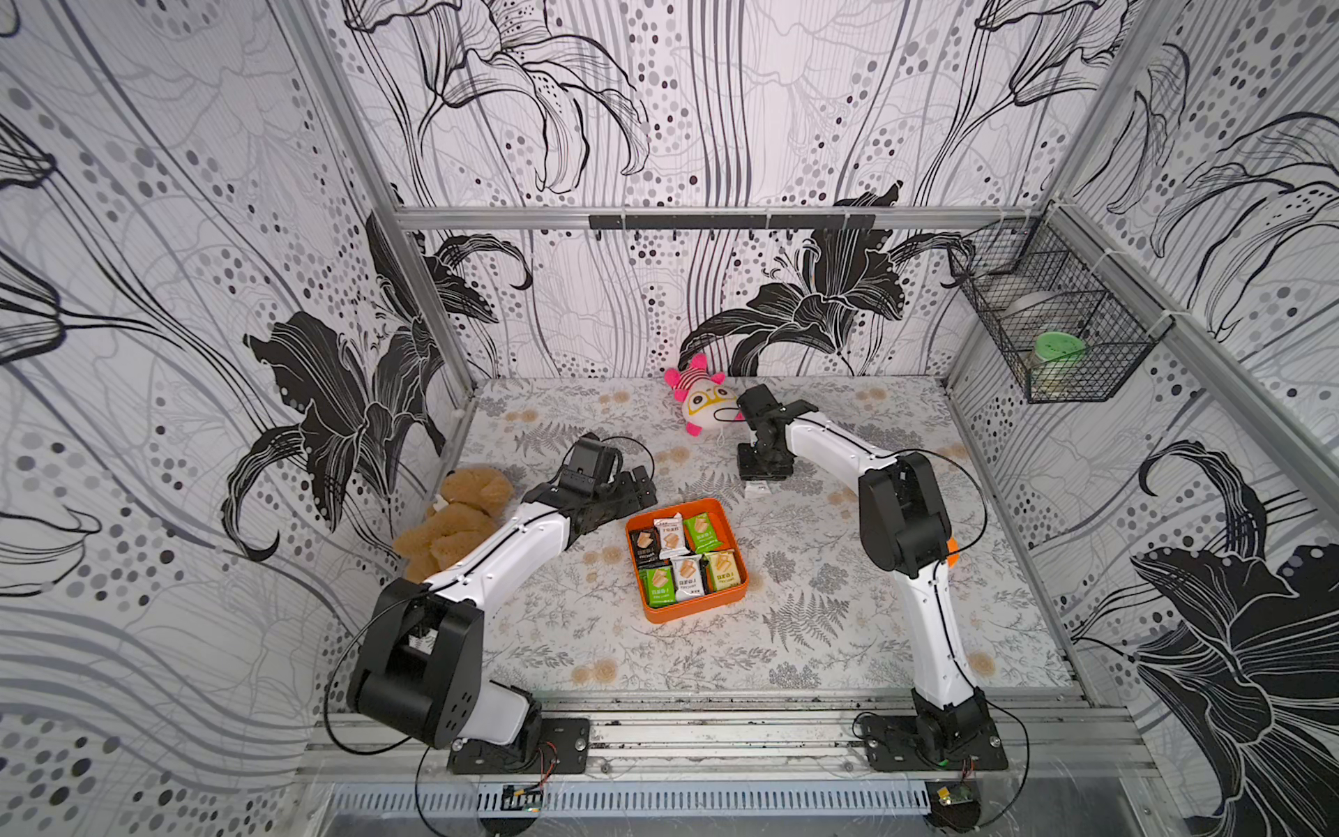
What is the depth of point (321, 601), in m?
0.79
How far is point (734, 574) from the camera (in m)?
0.90
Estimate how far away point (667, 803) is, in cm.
71.1
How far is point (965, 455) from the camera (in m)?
1.10
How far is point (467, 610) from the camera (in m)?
0.44
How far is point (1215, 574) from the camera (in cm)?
65.0
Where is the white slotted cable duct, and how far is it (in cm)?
(344, 799), 72.3 cm
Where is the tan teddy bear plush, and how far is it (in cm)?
(472, 496), 93.0 cm
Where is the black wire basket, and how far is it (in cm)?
(1070, 323), 82.6 cm
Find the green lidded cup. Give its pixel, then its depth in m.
(1055, 358), 0.732 m
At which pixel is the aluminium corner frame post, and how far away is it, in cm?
(412, 266), 99.5 cm
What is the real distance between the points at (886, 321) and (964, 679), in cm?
76.5
